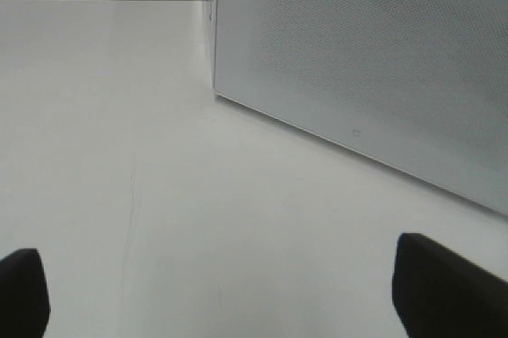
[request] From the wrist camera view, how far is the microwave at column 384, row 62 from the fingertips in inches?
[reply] 11.6 inches
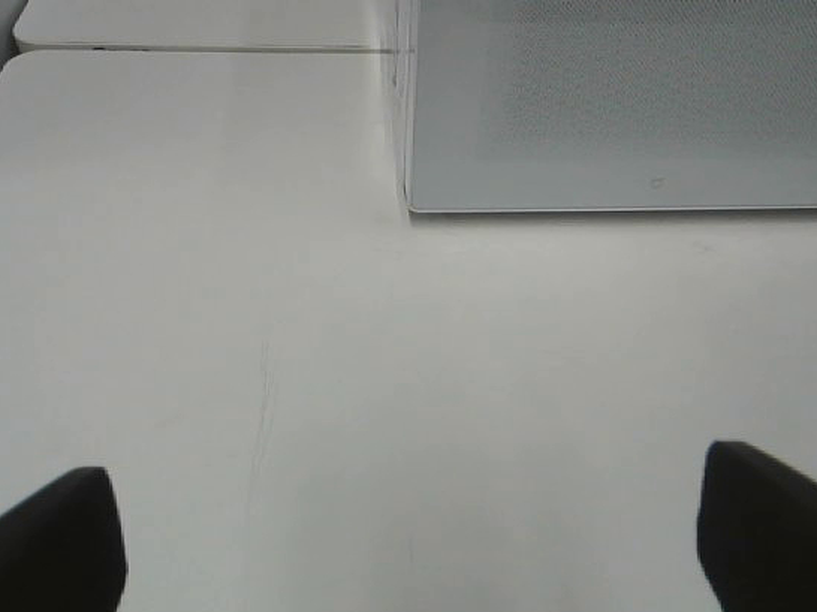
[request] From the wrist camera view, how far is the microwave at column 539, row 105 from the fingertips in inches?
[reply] 16.1 inches
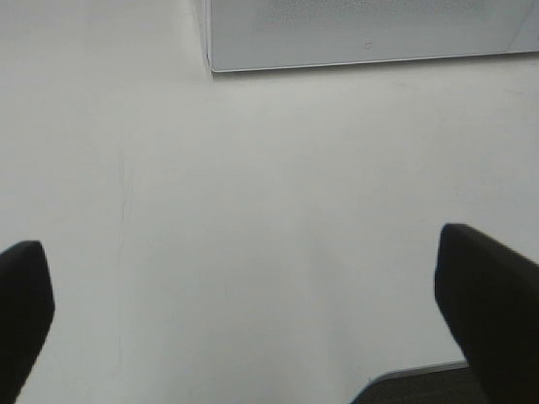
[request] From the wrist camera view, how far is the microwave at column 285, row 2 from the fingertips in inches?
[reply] 14.9 inches
